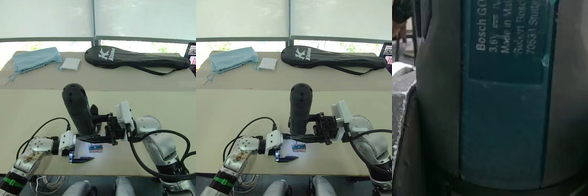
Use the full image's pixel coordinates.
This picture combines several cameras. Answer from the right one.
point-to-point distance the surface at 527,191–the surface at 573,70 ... 25 mm.
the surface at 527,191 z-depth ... 79 mm.
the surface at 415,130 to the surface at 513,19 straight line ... 28 mm.
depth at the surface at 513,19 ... 63 mm.
